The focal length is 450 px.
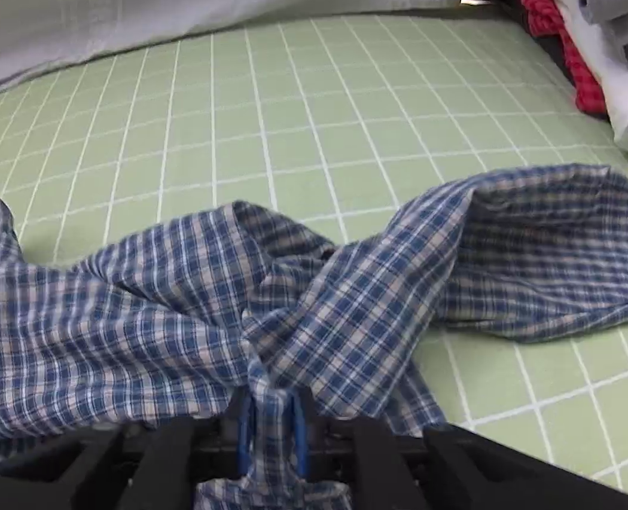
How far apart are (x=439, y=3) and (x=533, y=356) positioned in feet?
1.416

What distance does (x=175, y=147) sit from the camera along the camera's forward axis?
0.331 meters

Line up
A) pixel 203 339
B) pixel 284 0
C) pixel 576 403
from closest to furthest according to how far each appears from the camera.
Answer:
pixel 203 339 < pixel 576 403 < pixel 284 0

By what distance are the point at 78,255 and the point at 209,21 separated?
0.331m

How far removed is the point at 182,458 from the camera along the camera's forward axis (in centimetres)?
7.2

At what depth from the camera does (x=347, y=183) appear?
0.298 m

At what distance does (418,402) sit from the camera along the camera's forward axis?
0.177 metres

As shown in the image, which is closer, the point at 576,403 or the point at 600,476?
the point at 600,476

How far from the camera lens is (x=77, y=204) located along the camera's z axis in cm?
29.9

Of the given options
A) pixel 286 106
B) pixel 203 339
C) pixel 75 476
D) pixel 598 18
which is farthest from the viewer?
pixel 286 106

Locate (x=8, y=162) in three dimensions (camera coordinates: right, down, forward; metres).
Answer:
(-0.286, -0.093, 0.343)

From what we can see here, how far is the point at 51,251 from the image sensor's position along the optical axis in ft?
0.893

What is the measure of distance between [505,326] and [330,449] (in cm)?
16.6

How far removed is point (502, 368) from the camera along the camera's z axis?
0.215m

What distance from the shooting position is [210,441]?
0.087 metres

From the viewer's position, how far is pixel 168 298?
0.198 meters

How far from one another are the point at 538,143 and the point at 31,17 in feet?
1.899

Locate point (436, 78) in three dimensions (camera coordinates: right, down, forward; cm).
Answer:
(11.6, -16.6, 38.4)

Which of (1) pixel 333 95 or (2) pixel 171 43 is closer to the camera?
(1) pixel 333 95

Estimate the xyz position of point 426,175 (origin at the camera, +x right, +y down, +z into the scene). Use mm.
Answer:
(79, -56, 302)

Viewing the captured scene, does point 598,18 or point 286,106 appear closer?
point 598,18

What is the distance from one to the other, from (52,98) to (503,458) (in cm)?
51.0

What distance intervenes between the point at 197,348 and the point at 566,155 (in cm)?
32.1
